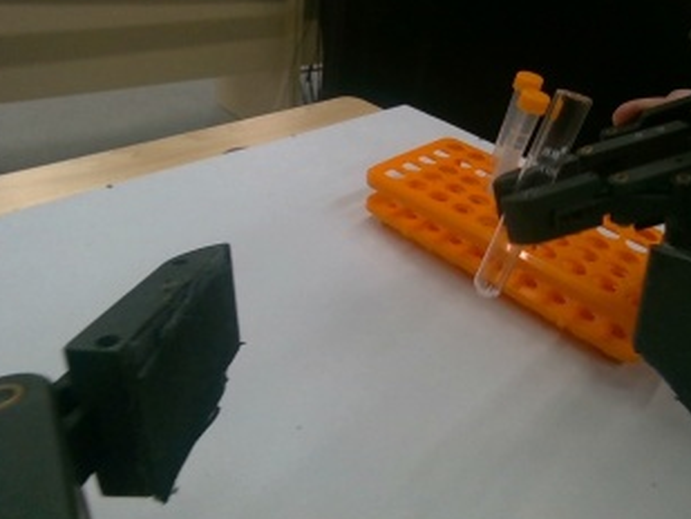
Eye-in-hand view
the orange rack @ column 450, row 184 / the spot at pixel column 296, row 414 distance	8.7 in
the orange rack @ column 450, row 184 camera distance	15.3 in
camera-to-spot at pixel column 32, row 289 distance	12.7 in
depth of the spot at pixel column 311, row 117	25.5 in
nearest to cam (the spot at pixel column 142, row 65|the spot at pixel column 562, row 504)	the spot at pixel column 562, row 504
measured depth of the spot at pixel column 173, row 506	8.7 in
